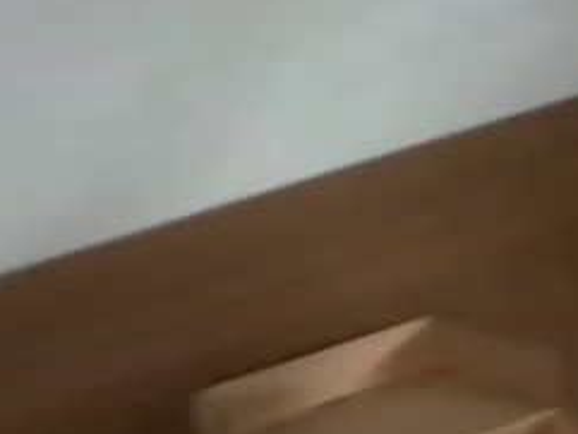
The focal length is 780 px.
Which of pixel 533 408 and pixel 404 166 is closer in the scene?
pixel 533 408

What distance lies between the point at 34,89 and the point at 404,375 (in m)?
0.35

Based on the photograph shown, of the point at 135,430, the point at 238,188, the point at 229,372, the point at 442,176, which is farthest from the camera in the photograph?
the point at 442,176

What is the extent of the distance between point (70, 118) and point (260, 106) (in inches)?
6.60

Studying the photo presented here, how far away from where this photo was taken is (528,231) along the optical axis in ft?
2.44

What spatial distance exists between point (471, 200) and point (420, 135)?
0.09 meters

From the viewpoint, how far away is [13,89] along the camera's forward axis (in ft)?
1.82

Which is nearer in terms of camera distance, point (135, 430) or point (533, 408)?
point (533, 408)

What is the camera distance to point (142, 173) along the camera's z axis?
2.195 ft

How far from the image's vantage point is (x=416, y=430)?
0.50m

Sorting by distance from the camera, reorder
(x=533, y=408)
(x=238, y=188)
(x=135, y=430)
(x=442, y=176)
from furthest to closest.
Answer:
(x=442, y=176)
(x=238, y=188)
(x=135, y=430)
(x=533, y=408)

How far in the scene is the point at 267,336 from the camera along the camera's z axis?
0.64 m

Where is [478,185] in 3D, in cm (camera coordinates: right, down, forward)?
(17.9, -2.8, 78.3)

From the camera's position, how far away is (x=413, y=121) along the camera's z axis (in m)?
0.79

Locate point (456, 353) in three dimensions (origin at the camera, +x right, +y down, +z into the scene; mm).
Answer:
(122, 101, 584)

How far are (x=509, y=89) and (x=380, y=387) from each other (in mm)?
376

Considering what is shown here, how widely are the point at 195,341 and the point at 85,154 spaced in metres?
0.18

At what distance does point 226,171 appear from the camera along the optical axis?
71.6 cm

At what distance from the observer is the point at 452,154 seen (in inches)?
32.02

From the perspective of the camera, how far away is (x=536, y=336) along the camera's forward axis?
65.8 centimetres

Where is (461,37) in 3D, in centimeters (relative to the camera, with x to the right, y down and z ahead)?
(15.1, -15.9, 74.3)

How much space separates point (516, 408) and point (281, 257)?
0.861 feet
